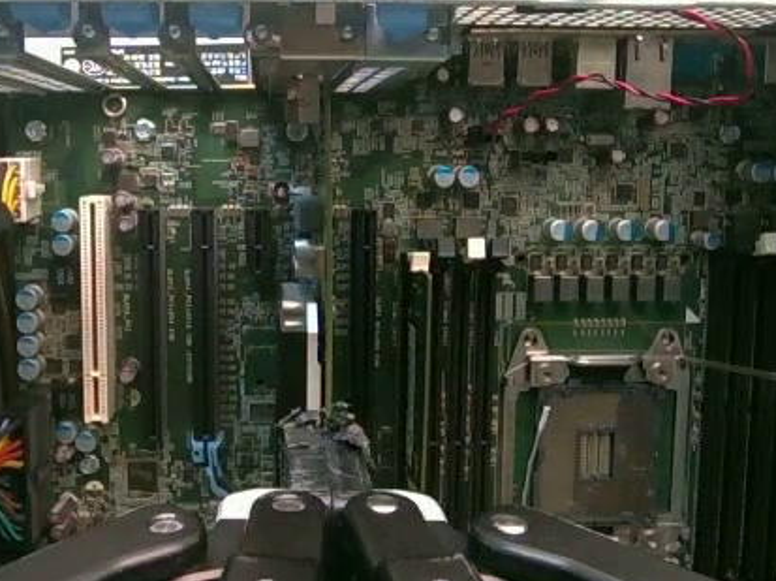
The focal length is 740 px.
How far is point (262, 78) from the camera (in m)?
0.25
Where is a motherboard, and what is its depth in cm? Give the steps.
Location: (485, 258)
Edges: (15, 272), (709, 301)
Apparent size = sqrt((709 - 15)^2 + (301 - 272)^2) = 695 px
Actual size ≈ 27.6 cm
Distance = focal length * actual size / apparent size = 740 * 27.6 / 695 = 29.4 cm
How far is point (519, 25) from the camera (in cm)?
25.0
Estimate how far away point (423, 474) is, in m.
0.29
